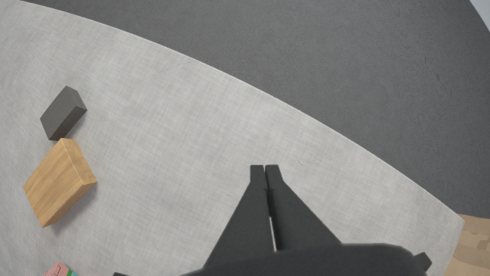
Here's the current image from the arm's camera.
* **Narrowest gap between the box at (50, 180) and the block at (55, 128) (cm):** 1
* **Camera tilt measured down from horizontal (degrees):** 81
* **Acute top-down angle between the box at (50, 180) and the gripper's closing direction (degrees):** 37
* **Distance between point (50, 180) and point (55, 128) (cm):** 4
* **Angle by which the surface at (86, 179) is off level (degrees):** 89
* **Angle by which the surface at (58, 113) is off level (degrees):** 0
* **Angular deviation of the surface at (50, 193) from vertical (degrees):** 90
